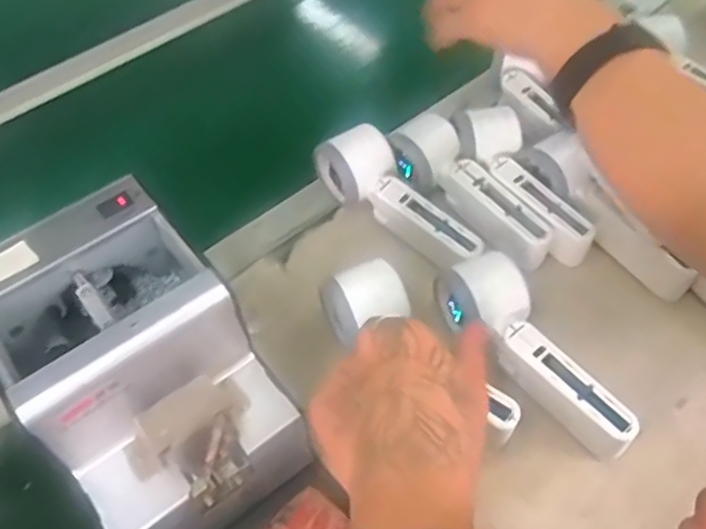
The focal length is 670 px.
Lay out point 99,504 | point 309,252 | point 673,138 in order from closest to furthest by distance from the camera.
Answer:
point 673,138, point 99,504, point 309,252

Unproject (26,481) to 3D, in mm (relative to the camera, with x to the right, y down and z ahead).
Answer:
(-220, 146, 451)

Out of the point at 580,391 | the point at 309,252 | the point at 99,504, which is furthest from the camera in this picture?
the point at 309,252

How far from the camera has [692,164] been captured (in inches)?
13.01

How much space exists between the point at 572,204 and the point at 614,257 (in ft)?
0.178

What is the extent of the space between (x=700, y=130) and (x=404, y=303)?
217 millimetres

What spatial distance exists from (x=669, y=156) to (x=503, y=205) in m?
0.201

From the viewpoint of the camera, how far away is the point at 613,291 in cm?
52.3

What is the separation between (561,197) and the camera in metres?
0.531

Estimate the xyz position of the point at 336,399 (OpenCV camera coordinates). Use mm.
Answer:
(-9, 72, 358)

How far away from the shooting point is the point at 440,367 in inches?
14.26

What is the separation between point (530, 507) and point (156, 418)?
0.240 metres

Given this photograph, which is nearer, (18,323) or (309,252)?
(18,323)

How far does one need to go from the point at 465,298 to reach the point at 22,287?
0.280 metres

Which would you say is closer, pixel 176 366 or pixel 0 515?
pixel 176 366

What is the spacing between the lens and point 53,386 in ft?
1.110

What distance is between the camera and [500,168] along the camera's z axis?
548 mm

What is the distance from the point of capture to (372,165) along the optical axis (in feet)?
1.809

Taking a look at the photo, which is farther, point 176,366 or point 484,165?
point 484,165

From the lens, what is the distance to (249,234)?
0.579m

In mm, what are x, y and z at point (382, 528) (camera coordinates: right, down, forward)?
(14, 123, 312)

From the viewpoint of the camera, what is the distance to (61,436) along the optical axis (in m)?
0.348

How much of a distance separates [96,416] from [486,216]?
1.072 ft
